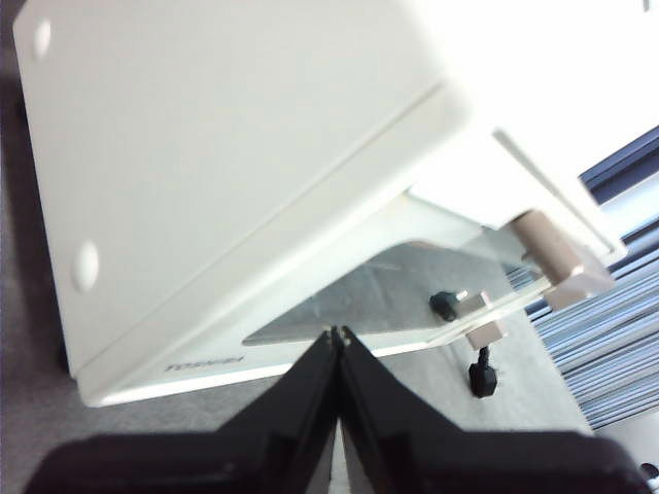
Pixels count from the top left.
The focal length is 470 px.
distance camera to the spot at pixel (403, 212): 0.131 m
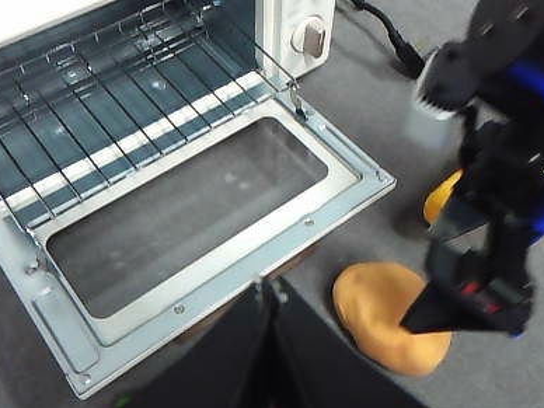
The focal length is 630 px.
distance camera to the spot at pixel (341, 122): 0.612 m
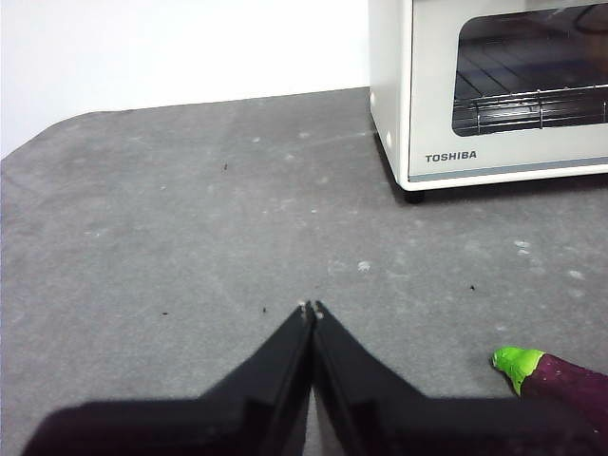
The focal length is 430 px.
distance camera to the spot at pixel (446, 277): 0.314 m
